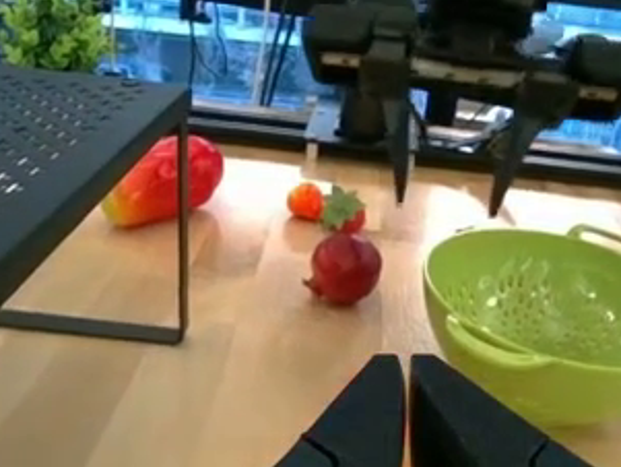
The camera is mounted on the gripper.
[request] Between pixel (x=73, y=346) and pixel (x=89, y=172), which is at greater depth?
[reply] Pixel (x=73, y=346).
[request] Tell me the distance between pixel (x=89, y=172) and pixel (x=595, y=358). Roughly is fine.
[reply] Around 284 millimeters.
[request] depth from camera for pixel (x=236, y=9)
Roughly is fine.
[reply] Around 1332 millimeters.
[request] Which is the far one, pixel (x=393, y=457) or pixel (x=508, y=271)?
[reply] Pixel (x=508, y=271).
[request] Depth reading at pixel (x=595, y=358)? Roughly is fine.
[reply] Around 363 millimeters.
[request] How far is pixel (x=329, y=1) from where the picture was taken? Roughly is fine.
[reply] Around 1137 millimeters.
